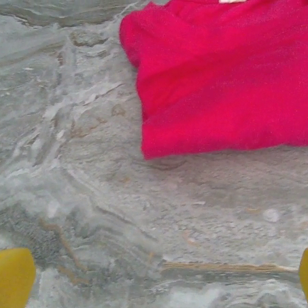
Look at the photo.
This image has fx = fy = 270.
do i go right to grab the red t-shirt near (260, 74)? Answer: Yes.
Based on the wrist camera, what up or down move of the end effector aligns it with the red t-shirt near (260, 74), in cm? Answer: Up by 4.6 centimetres.
